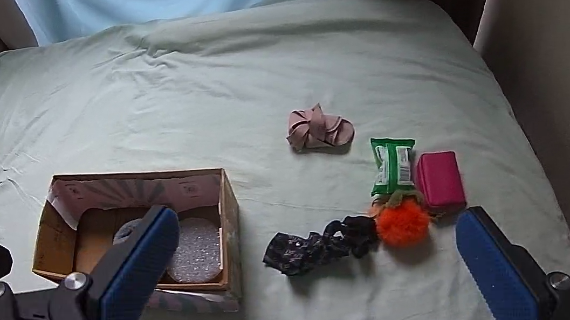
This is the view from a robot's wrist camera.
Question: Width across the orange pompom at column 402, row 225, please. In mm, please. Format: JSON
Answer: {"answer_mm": 74}

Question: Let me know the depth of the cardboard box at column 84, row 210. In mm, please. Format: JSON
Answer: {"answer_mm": 469}

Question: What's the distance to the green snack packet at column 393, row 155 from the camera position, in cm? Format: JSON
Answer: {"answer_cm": 51.3}

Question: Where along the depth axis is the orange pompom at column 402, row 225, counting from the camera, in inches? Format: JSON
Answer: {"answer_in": 16.6}

